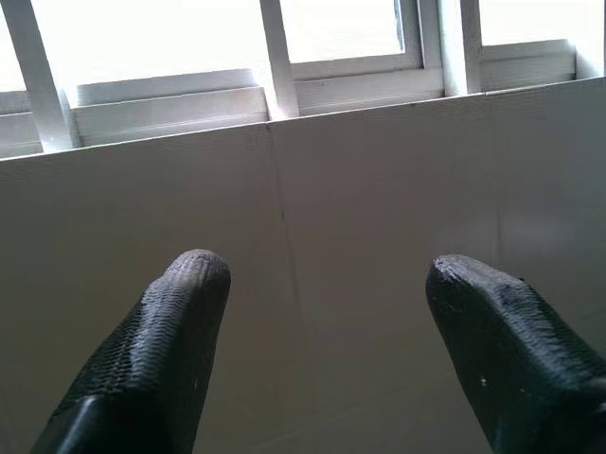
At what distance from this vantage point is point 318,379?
0.306 meters

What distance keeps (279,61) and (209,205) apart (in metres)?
0.143

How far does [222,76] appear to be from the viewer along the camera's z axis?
13.04 inches

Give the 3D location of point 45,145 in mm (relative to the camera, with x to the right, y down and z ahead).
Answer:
(-186, -61, 277)

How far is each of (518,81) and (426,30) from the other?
0.135m

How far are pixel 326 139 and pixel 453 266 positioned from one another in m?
0.201

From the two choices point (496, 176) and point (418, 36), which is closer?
point (496, 176)

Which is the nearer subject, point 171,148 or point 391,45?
point 171,148

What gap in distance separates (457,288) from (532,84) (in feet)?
1.531

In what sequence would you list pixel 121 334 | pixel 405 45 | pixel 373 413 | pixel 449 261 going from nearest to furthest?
pixel 121 334 < pixel 449 261 < pixel 373 413 < pixel 405 45

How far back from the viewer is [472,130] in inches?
12.50

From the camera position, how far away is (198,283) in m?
0.079

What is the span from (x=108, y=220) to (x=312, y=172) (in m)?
0.137

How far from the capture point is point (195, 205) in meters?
0.253

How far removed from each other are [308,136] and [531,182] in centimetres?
22.1

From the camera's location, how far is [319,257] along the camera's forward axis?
0.944 ft

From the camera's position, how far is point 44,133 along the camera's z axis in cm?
27.6

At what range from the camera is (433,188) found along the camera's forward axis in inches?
12.30

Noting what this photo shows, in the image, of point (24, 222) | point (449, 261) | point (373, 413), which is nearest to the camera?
point (449, 261)

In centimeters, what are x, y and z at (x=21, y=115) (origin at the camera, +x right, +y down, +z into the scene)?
(-20.2, -8.2, 27.5)

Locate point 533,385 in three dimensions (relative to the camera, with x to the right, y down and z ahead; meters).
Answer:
(0.037, 0.025, 0.061)

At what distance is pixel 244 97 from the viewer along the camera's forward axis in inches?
13.15
